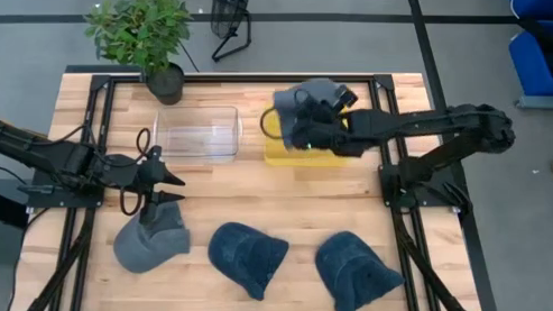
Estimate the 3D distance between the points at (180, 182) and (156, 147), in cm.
10.1
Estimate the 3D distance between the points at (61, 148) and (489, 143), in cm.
83.1
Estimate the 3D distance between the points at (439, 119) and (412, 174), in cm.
26.3
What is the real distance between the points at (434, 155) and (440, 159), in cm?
2.2
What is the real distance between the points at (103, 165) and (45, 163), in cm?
27.4
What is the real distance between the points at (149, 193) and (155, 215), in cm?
6.3
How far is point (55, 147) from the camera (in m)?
0.73
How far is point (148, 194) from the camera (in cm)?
80.2
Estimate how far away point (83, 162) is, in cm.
73.5
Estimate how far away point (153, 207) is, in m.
0.77
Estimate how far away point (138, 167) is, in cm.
78.9
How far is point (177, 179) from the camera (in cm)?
85.8
